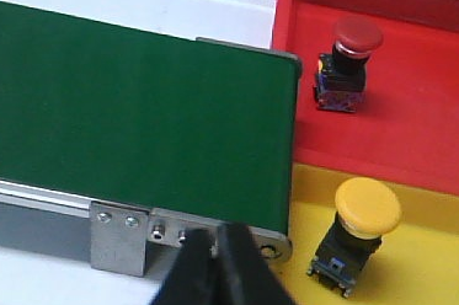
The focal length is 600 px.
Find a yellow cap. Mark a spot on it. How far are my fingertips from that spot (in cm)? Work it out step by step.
Where the fingertips would meet: at (230, 274), depth ≈ 11.7 cm
Yellow cap: at (368, 205), depth ≈ 34.3 cm
Ahead = object depth - fingertip depth = 34.3 - 11.7 = 22.6 cm
Right of the fingertips ≈ 8.4 cm
Down from the fingertips ≈ 2.3 cm
Distance = sqrt(ahead^2 + right^2 + down^2) = sqrt(22.6^2 + 8.4^2 + 2.3^2) = 24.2 cm
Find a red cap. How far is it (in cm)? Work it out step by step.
Position in the image: (357, 36)
Opposite edges: (335, 36), (382, 36)
Span in the image = 382 - 335 = 47 px
True span ≈ 3.6 cm
Depth = focal length * true span / span in the image = 600 * 3.6 / 47 = 46.0 cm
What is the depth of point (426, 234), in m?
0.43
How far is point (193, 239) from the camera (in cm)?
10.6
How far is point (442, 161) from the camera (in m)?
0.48
